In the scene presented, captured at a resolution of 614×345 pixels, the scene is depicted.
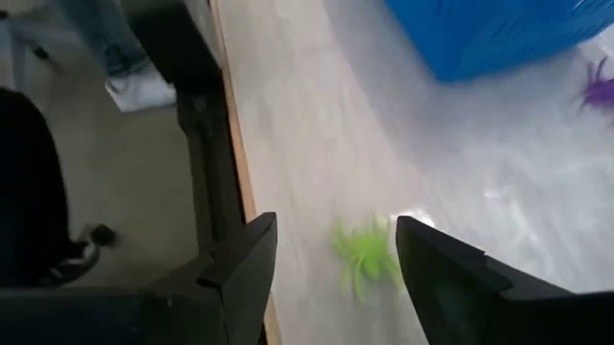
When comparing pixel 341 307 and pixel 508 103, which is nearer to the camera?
pixel 341 307

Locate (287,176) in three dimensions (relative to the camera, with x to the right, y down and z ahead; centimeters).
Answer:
(-1.2, 0.2, 14.9)

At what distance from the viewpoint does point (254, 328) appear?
81 mm

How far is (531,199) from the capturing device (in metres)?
0.139

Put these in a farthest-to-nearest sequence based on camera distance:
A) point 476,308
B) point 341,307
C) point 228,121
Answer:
point 228,121, point 341,307, point 476,308

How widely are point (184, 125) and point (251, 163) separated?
0.134 feet

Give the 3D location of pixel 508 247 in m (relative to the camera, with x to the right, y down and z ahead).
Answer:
(0.083, 0.032, 0.131)

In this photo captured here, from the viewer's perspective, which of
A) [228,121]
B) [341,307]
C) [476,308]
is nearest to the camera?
[476,308]

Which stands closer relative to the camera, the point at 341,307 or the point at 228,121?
the point at 341,307

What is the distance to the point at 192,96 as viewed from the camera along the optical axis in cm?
16.0

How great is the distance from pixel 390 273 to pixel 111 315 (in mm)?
109

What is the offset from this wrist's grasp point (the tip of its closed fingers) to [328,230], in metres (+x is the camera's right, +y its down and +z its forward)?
(-0.004, 0.007, 0.028)

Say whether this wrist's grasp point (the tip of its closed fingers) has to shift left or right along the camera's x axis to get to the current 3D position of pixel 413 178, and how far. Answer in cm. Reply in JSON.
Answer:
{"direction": "right", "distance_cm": 3.7}

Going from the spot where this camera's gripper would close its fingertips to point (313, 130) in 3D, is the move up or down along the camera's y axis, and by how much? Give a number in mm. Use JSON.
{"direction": "up", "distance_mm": 40}

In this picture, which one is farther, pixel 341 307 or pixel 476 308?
pixel 341 307

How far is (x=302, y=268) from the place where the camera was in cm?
13.1

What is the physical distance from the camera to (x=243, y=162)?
0.495 ft

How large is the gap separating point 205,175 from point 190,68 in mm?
52

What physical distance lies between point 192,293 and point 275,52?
158 mm

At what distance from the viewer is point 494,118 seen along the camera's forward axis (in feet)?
0.518

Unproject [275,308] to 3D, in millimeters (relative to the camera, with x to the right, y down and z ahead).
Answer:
(-15, 55, 125)

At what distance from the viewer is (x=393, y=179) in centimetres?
14.6

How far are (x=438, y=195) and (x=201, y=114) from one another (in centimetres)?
12.2

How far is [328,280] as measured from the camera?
5.04 inches

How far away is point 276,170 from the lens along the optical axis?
15.1cm

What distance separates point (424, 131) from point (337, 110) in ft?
0.150

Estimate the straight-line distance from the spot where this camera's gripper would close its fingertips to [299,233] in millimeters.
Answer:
34
